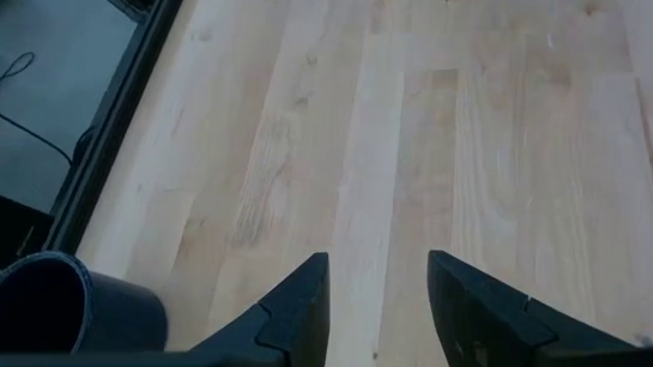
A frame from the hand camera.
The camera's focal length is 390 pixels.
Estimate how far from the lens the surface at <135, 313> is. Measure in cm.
29.2 centimeters
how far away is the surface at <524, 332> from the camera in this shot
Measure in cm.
6.0 centimeters
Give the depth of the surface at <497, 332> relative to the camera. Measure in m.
0.066 meters
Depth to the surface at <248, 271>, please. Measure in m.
0.328 meters
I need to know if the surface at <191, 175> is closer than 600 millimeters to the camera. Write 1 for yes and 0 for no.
1
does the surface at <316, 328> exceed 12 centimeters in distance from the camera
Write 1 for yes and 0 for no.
0
